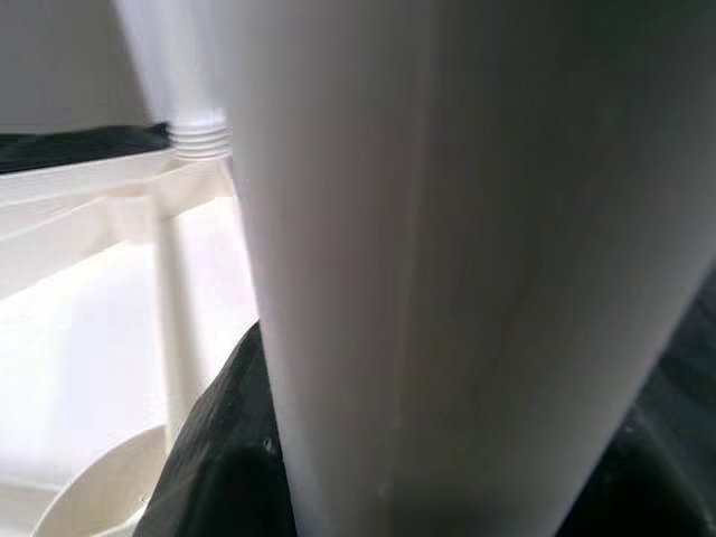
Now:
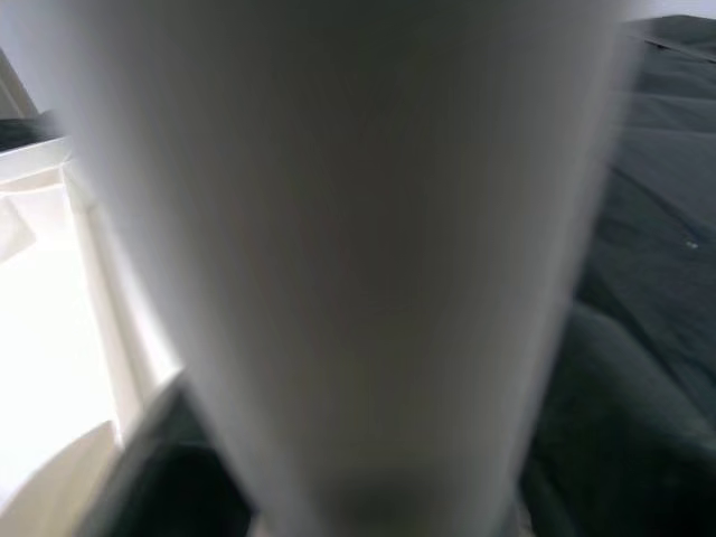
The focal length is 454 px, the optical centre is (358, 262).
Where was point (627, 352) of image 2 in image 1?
on the gripper
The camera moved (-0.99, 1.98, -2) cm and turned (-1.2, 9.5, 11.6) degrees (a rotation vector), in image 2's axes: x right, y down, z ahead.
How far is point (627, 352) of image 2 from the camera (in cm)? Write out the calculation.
Same point in image 1: it moves with the camera, so can't triangulate
Depth ≈ 6.1 cm
